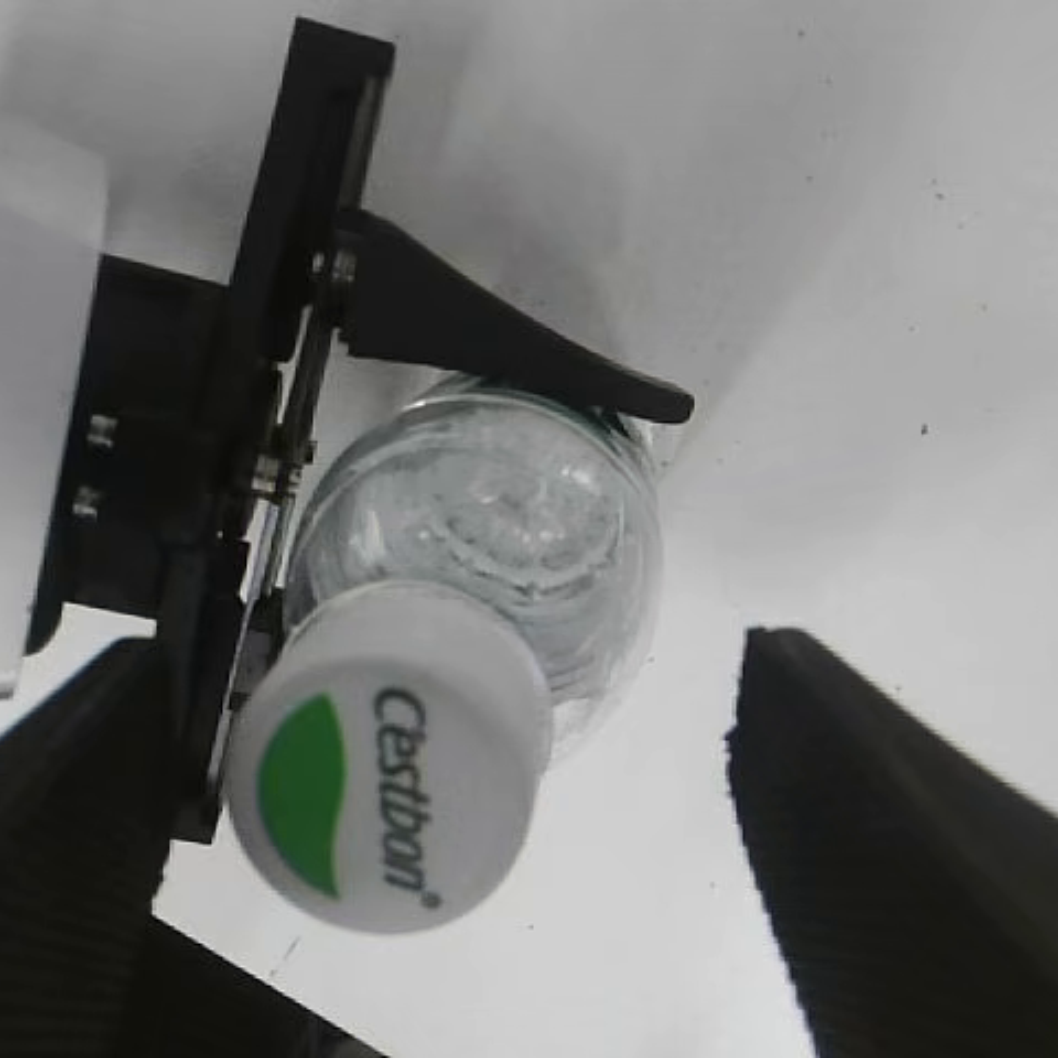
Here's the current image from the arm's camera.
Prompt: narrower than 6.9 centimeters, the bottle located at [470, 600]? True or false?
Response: true

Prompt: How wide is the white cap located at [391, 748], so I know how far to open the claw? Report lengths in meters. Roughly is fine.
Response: I'd estimate 0.03 meters.

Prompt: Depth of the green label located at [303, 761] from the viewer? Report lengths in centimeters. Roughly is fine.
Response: Maybe 10 centimeters.

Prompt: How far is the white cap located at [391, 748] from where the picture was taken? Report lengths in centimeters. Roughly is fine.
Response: 10 centimeters from the camera.

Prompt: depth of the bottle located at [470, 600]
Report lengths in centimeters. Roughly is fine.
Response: Its depth is about 12 centimeters.

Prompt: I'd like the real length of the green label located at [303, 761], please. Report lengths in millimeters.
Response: I make the green label located at [303, 761] about 18 millimeters.

